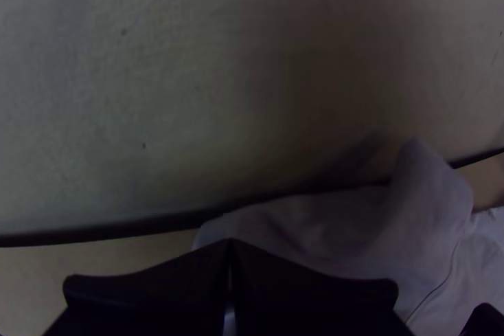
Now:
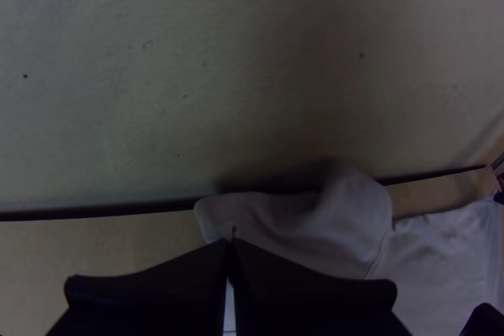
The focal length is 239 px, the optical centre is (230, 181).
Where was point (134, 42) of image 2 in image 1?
out of view
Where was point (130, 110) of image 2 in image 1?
[44, 77]
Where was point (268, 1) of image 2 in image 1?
out of view
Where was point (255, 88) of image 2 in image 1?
[240, 1]
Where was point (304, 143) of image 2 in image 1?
[339, 112]
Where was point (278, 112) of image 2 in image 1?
[290, 50]
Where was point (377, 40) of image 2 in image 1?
out of view
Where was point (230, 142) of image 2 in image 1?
[216, 115]
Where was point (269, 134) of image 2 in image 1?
[281, 95]
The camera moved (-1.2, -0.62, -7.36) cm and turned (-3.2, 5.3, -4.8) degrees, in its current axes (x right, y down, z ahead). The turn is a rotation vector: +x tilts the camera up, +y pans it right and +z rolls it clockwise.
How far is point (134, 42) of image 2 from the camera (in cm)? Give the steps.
Match in image 1: out of view, so can't triangulate
Depth by eye ≈ 8.9 cm
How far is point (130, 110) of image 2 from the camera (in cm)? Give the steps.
Match in image 1: (44, 77)
Lens distortion: too large to triangulate
Depth by eye ≈ 12.6 cm
